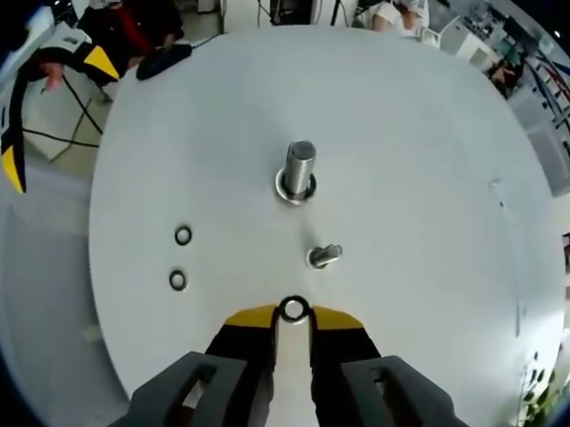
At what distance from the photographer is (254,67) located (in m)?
0.26

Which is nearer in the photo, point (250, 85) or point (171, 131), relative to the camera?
point (171, 131)

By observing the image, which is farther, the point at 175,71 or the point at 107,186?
the point at 175,71

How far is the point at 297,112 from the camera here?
9.03 inches

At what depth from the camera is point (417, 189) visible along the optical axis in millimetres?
204

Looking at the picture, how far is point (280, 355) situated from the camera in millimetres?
151

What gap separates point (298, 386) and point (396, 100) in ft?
1.24

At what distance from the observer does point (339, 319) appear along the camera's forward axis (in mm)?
88

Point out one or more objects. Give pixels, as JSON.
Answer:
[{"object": "washer", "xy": [295, 308]}, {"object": "small bolt", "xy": [325, 257]}]

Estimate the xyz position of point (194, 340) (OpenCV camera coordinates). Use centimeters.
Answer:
(-8.2, 11.4, 15.2)

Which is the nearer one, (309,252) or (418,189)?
(309,252)

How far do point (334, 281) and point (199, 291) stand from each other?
0.12m

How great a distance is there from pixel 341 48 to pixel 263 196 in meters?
0.33

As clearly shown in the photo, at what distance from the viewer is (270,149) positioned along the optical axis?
21.1 cm

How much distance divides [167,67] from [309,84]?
0.25 m

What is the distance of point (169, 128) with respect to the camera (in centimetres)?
21.9

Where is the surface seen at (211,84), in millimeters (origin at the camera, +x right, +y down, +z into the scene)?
(-105, -185, 245)

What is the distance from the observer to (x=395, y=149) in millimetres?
220
